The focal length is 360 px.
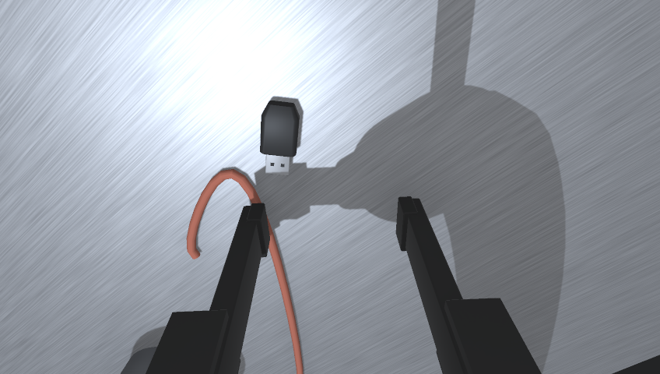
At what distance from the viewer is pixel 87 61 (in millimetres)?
163

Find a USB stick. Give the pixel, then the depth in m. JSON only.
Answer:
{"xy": [279, 135], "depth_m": 0.172}

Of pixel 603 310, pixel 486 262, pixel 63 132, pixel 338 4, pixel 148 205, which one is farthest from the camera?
pixel 603 310

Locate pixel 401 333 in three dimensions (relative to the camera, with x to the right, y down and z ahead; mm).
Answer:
(52, 106, 261)

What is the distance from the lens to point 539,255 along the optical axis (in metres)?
0.227

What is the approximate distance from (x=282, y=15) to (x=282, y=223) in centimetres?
11.0

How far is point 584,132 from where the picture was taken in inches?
7.32

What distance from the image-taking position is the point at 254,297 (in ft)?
0.786

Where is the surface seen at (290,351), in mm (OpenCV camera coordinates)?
(-29, 123, 269)

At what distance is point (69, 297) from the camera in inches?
9.29

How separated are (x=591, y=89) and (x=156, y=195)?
0.755 feet

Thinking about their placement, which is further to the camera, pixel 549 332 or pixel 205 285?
pixel 549 332

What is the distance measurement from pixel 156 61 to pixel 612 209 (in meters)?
0.258

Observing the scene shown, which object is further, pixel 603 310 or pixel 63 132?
pixel 603 310

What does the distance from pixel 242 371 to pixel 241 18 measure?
25.0 cm

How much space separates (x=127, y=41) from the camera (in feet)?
0.523

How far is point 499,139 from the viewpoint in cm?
18.7

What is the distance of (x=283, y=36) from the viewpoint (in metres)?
0.160
